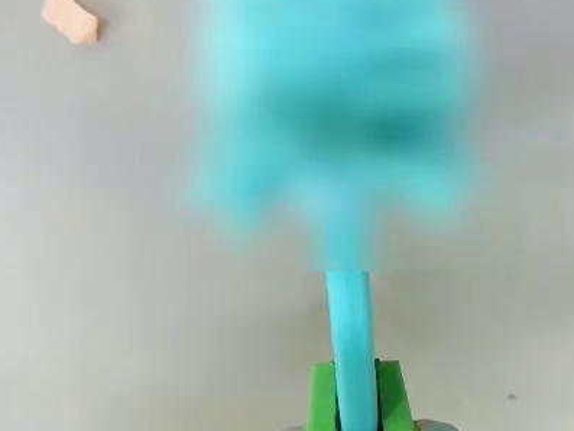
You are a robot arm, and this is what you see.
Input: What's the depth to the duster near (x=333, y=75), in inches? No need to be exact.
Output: About 4 in.
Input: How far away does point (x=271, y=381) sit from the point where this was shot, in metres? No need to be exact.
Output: About 0.26 m.
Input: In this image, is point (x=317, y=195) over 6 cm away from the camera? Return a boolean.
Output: True
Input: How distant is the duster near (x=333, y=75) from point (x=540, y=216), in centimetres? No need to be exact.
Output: About 16 cm.
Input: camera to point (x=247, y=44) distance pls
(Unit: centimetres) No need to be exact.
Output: About 10 cm.
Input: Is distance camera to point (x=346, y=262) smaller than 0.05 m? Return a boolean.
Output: False
